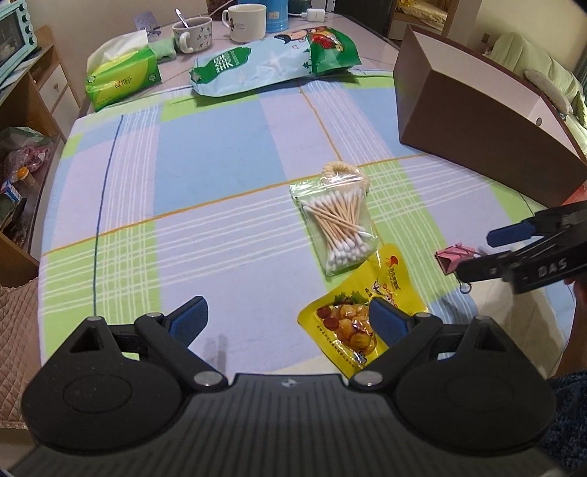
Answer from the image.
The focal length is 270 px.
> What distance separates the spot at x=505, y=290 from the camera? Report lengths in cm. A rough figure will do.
~24 centimeters.
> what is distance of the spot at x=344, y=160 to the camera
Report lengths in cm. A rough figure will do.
~31 centimeters.
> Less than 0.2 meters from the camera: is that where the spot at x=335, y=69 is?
No.
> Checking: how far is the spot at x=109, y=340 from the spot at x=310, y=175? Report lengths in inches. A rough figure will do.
~10 inches.
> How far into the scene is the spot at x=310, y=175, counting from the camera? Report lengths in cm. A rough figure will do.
~30 centimeters.
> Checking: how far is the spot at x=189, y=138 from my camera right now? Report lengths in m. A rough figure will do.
~0.32 meters.
